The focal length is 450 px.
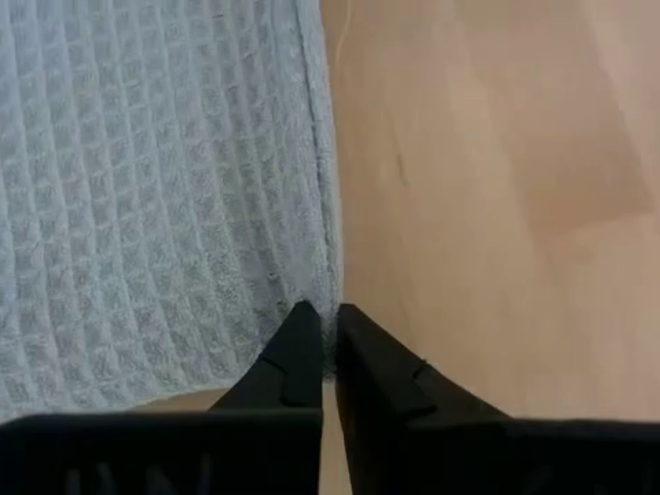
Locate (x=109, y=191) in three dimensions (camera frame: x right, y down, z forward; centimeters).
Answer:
(-6.2, -1.6, 12.0)

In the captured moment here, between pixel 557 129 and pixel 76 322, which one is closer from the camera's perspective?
pixel 76 322

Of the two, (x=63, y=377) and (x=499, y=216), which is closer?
(x=63, y=377)

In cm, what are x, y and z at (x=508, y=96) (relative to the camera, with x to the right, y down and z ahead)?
(5.5, -4.7, 14.4)

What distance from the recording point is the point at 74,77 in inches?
4.84

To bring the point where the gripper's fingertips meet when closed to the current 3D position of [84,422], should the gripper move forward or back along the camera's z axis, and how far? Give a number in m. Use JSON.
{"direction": "back", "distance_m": 0.075}

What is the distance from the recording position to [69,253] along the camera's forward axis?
11.6 centimetres

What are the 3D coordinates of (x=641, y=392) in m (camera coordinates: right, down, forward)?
(0.092, 0.043, 0.139)

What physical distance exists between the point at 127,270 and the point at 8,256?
32mm

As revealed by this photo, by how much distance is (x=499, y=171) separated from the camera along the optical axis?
0.460 feet

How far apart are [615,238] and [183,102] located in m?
0.138

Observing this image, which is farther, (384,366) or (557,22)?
(557,22)

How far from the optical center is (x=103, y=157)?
0.122m

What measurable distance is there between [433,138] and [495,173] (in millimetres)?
22

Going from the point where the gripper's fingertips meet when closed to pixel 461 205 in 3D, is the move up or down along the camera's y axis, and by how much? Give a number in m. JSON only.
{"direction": "up", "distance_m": 0.033}

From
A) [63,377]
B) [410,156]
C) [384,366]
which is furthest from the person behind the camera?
[410,156]

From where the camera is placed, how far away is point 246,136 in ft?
0.416

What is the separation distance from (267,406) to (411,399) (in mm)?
20

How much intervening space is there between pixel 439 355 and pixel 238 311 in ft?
0.189

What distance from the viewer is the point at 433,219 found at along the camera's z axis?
0.438 ft

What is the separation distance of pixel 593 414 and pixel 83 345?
0.478 ft

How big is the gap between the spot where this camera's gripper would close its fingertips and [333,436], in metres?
0.034

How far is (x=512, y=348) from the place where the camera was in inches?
5.22

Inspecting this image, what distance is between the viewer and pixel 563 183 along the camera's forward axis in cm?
14.4

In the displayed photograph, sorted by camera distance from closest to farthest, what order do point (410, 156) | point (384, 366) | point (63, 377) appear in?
point (384, 366)
point (63, 377)
point (410, 156)

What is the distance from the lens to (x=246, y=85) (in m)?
0.129

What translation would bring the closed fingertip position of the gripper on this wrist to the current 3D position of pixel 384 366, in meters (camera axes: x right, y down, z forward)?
(0.008, -0.001, -0.036)
